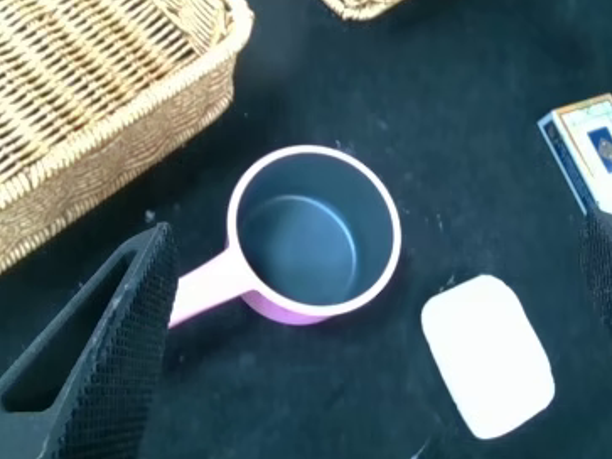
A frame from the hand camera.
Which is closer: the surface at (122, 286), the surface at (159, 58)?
Going with the surface at (122, 286).
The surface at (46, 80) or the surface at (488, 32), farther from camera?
The surface at (488, 32) sits farther back.
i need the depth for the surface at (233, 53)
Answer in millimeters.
The surface at (233, 53) sits about 273 millimetres away.
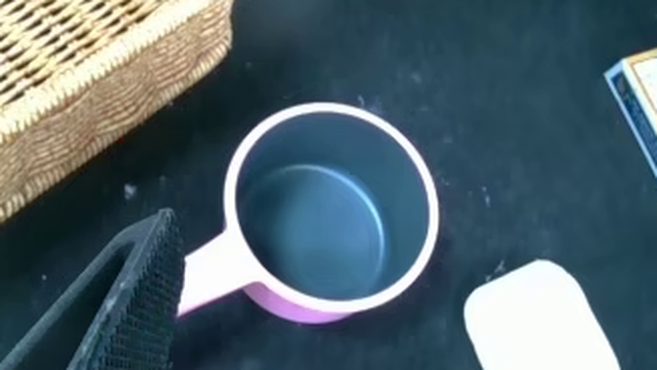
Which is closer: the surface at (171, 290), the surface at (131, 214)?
Going with the surface at (171, 290).
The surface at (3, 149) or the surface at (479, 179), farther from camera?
The surface at (479, 179) sits farther back.
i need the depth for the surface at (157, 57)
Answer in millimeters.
The surface at (157, 57) sits about 271 millimetres away.
